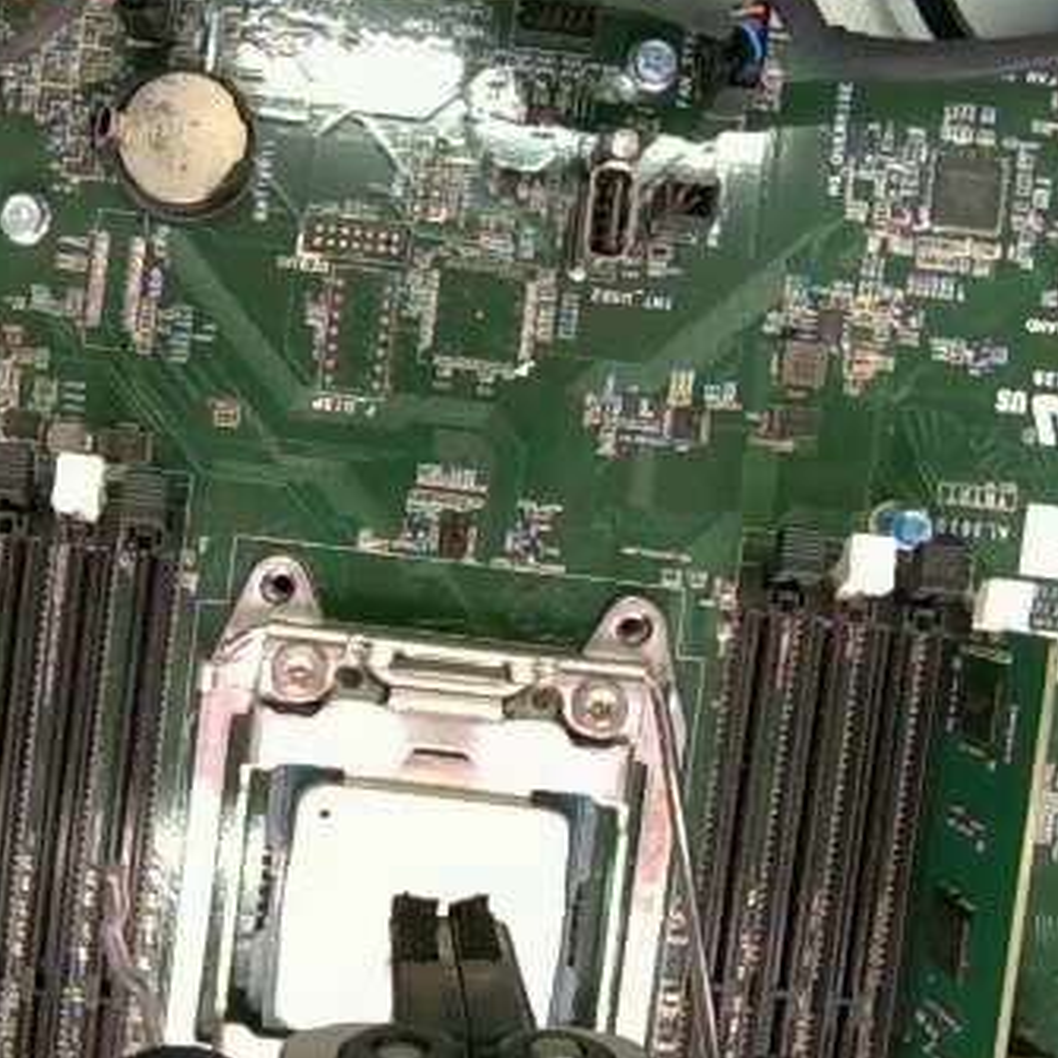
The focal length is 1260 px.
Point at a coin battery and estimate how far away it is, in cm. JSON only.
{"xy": [184, 140], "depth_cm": 19.2}
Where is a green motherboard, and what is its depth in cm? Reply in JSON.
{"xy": [453, 323], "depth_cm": 20.0}
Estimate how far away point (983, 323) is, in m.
0.20
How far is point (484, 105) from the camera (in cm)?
19.9
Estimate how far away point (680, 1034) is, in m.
0.20
